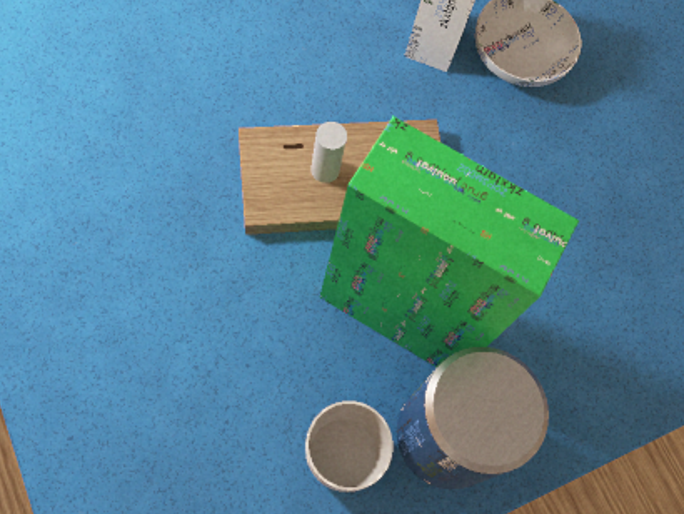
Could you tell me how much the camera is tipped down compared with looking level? About 69 degrees
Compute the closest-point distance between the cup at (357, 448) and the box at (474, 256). About 0.06 m
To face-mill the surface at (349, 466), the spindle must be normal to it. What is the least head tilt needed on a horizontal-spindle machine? About 90 degrees
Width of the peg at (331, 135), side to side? About 0.02 m
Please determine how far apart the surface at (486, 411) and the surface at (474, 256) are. About 0.11 m
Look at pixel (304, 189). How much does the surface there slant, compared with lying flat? About 0 degrees
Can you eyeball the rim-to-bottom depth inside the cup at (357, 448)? About 0.04 m
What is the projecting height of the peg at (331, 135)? About 0.05 m
